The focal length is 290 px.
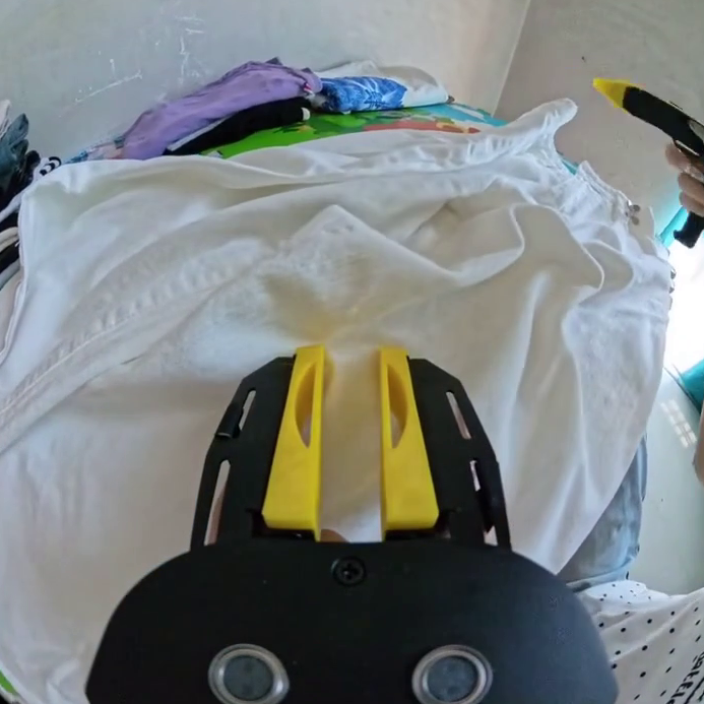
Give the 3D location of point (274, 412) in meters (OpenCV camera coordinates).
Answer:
(-0.025, 0.020, 0.089)

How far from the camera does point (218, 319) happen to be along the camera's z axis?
16.5 cm

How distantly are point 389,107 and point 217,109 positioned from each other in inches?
17.24

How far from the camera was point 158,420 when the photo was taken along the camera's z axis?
0.178m

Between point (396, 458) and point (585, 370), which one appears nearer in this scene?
point (396, 458)

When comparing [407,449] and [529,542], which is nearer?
[407,449]

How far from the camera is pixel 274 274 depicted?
171 mm

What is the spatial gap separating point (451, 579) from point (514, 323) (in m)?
0.214

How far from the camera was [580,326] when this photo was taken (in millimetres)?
225

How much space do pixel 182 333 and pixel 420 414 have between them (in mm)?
147

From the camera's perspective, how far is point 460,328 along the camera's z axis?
8.63 inches

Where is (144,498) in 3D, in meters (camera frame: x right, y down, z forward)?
(-0.145, 0.102, 0.153)

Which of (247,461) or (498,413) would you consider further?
(498,413)

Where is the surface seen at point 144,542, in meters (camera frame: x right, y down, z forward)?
(-0.143, 0.131, 0.139)

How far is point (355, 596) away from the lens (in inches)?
1.67

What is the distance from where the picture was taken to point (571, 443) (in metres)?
0.183

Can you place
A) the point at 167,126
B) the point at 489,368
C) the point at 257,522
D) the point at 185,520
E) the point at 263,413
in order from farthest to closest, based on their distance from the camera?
the point at 167,126, the point at 489,368, the point at 185,520, the point at 263,413, the point at 257,522

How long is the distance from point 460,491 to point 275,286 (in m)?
0.153

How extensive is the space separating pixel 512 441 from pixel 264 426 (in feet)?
0.611

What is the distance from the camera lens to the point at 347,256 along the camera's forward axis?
183 millimetres

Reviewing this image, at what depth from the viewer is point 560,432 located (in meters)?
0.188

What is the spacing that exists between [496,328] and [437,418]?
0.161 m

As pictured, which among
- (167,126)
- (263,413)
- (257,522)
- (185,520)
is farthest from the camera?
(167,126)
